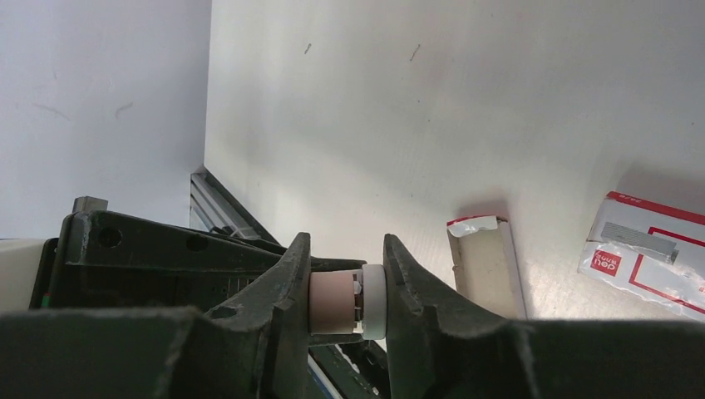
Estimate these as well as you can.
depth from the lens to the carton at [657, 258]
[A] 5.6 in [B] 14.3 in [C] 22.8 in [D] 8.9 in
A

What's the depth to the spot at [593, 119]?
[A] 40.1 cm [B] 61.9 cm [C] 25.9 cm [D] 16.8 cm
D

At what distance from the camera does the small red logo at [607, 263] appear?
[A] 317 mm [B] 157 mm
B

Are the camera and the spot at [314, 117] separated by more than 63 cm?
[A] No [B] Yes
A

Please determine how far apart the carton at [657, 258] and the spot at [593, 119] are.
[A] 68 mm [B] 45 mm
A

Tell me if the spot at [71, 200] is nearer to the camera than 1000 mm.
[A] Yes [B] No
A

